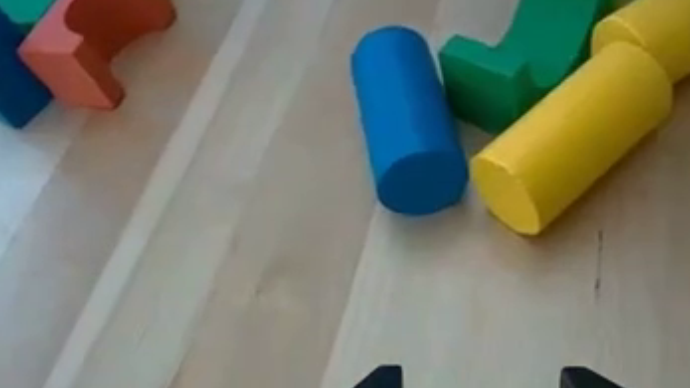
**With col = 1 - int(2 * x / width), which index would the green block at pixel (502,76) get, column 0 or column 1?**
column 0

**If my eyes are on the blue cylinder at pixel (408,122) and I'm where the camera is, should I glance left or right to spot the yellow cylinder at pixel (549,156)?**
right

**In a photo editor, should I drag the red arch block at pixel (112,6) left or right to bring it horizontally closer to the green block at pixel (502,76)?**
right

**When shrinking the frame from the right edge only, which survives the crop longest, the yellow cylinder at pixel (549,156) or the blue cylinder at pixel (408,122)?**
the blue cylinder

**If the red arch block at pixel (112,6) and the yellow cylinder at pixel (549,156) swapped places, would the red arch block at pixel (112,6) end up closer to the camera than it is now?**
yes

